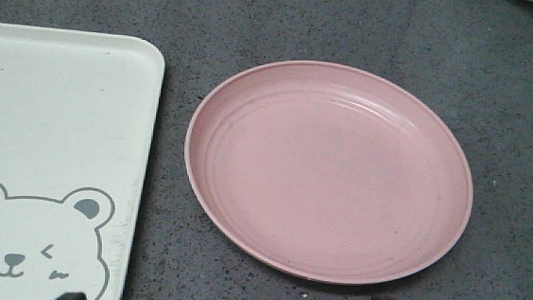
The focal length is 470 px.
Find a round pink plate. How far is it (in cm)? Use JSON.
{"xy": [325, 169], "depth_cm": 34.8}
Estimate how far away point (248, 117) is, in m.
0.365
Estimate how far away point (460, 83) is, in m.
0.428
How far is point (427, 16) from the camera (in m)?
0.486
